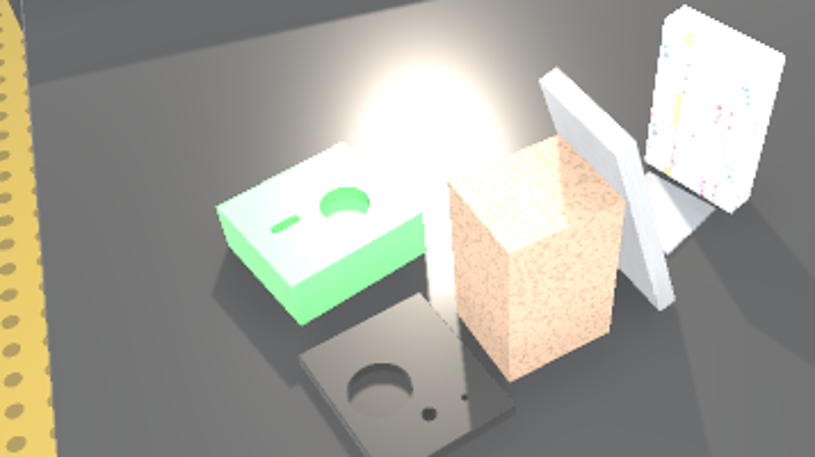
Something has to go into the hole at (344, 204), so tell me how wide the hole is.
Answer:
0.033 m
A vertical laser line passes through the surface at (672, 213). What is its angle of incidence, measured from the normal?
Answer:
0 deg
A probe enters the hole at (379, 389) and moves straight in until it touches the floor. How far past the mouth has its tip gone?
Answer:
0.008 m
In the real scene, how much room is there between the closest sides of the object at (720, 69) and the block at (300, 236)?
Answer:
0.174 m
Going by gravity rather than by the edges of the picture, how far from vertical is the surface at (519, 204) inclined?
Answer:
90 deg
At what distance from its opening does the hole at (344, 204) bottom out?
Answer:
0.010 m
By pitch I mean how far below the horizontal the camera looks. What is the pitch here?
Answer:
45 deg
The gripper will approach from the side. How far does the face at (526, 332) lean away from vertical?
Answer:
0 deg
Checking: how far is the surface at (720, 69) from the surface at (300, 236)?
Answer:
0.277 m
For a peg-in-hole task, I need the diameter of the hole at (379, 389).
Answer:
0.038 m
